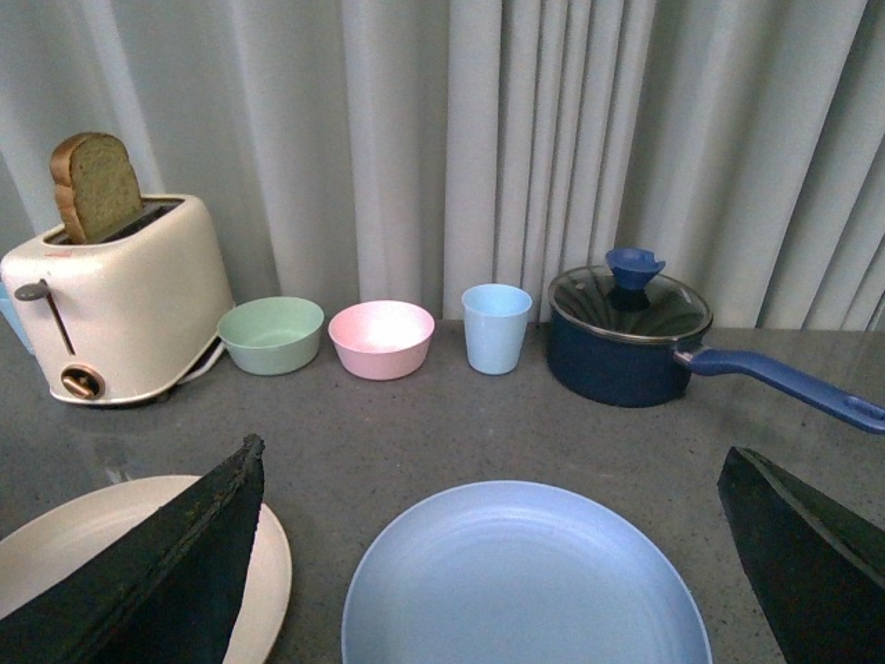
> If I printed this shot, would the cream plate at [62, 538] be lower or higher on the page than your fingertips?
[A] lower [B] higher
[A] lower
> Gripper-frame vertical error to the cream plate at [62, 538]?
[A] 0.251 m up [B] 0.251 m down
[B] 0.251 m down
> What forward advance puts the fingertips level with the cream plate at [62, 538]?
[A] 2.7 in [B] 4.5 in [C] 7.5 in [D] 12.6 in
[C] 7.5 in
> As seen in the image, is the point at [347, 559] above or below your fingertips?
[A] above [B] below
[B] below
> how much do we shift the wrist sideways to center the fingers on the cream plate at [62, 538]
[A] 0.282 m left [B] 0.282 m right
[A] 0.282 m left
